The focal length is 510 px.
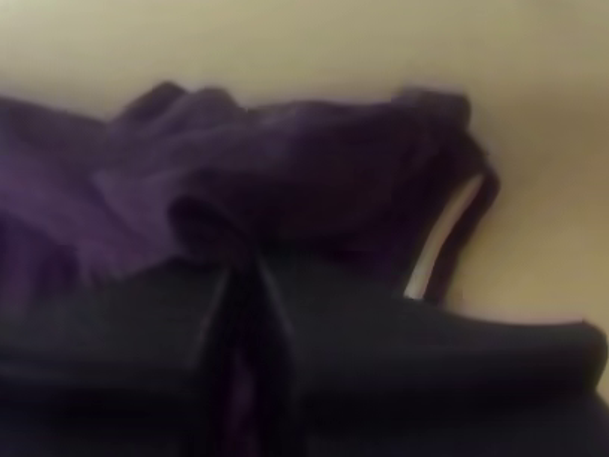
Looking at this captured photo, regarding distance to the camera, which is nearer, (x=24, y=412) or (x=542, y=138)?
(x=24, y=412)

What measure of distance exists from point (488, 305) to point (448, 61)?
0.449ft

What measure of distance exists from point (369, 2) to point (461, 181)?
0.14 m

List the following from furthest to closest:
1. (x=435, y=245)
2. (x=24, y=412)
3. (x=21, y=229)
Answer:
(x=21, y=229)
(x=435, y=245)
(x=24, y=412)

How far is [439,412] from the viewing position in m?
0.04

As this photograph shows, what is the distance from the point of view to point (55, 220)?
247 millimetres

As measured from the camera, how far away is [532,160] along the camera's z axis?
0.24 m

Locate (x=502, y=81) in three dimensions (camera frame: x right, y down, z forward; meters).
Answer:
(0.110, -0.075, 0.258)

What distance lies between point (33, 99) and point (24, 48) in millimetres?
67

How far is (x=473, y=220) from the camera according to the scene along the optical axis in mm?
225

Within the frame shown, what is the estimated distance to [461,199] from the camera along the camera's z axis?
0.729 ft

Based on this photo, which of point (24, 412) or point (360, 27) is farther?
point (360, 27)

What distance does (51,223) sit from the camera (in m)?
0.25

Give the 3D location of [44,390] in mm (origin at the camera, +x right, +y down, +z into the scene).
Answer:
(-21, 15, 38)

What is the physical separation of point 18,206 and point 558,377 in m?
0.28

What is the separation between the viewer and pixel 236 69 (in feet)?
0.96

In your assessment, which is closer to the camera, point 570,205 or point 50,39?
point 570,205

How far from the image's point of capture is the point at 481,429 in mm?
42

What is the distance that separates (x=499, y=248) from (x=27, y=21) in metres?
0.39

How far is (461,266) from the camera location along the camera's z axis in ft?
0.73

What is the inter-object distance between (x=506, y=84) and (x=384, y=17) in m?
0.09

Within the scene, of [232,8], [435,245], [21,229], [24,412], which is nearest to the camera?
[24,412]

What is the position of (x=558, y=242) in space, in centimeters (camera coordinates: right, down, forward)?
(11.8, 1.2, 21.9)
